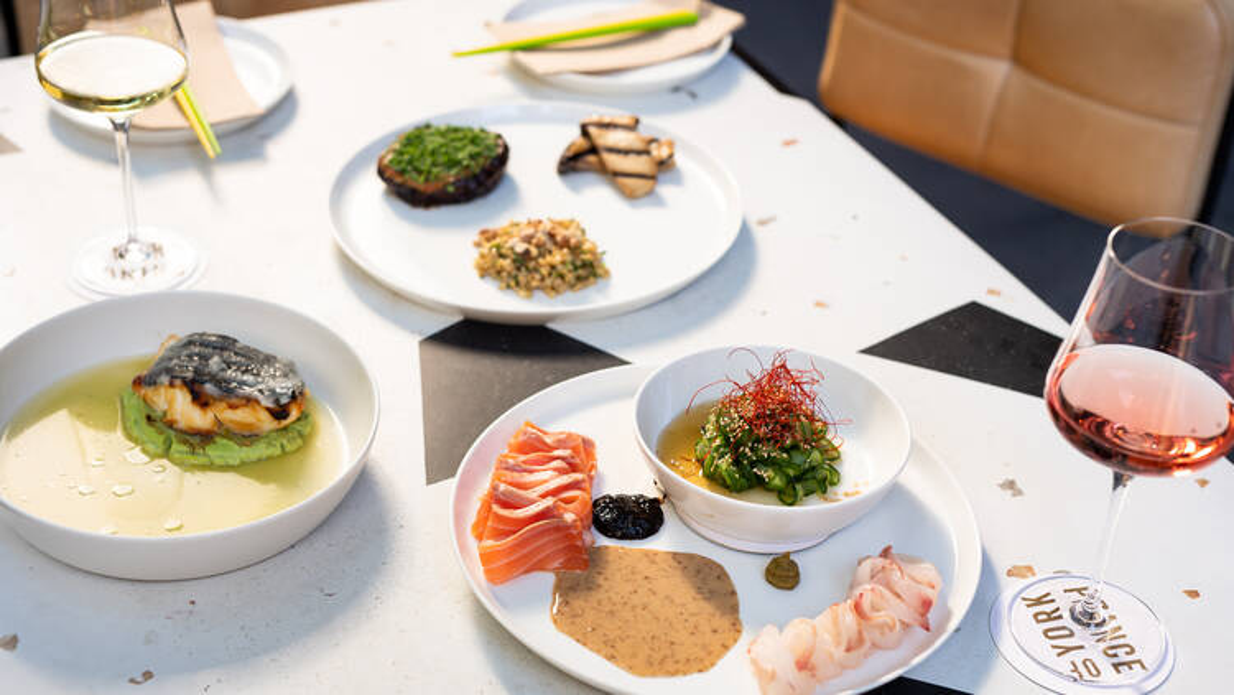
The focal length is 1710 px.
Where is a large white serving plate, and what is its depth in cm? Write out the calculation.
Location: (538, 191)
Edge pixels: (334, 224), (739, 218)
Span in the image = sqrt((739 - 334)**2 + (224 - 218)**2) = 405 px
Physical span ~ 28.1 cm
Distance = focal length * physical span / span in the image = 1710 * 28.1 / 405 = 118.6 cm
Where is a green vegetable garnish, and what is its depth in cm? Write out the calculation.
Location: (770, 437)
Edge pixels: (703, 429), (838, 445)
Span in the image = sqrt((838 - 703)**2 + (445 - 429)**2) = 136 px
Physical span ~ 7.3 cm
Distance = focal length * physical span / span in the image = 1710 * 7.3 / 136 = 91.8 cm
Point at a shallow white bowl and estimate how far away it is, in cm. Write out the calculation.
Location: (762, 511)
Edge pixels: (637, 429), (904, 465)
Span in the image = sqrt((904 - 637)**2 + (465 - 429)**2) = 269 px
Physical span ~ 14.7 cm
Distance = focal length * physical span / span in the image = 1710 * 14.7 / 269 = 93.4 cm
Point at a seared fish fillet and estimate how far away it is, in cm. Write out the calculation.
Location: (221, 386)
Edge pixels: (137, 376), (306, 397)
Span in the image = sqrt((306 - 137)**2 + (397 - 376)**2) = 170 px
Physical span ~ 9.4 cm
Distance = focal length * physical span / span in the image = 1710 * 9.4 / 170 = 94.6 cm
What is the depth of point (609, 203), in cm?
121.7
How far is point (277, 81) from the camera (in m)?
1.337
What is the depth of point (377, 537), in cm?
92.2
